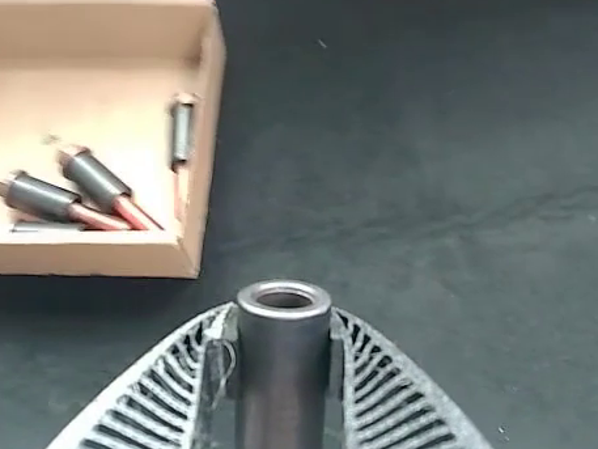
**Camera-to-point 268,165 range in centimeters?**
Roughly 33.6cm.

**Camera-to-sleeve at pixel 283,385 range in centimeters?**
Roughly 12.1cm.

**Camera-to-point 348,12 range in centimeters?**
Roughly 39.1cm.

**Camera-to-point 509,34 range in centimeters?**
Roughly 37.2cm.

**Camera-to-point 525,224 range in centimeters?**
Roughly 30.7cm.

**Camera-to-point 424,128 range in centimeters?**
Roughly 34.1cm.

